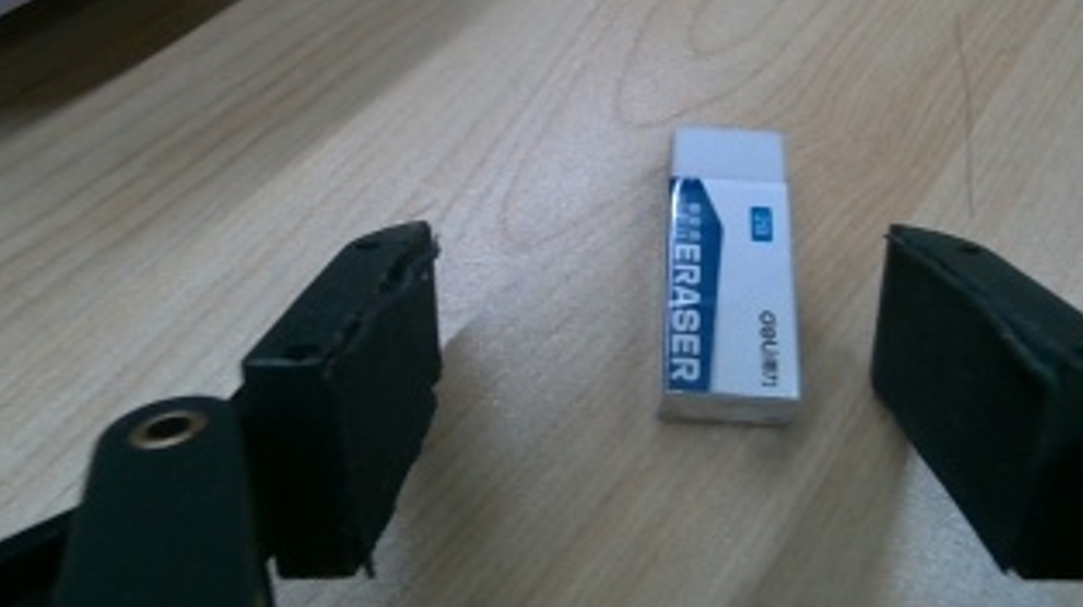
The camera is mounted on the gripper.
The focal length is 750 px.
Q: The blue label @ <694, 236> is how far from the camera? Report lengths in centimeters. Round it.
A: roughly 11 centimeters
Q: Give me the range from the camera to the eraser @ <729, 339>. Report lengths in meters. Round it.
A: roughly 0.10 meters
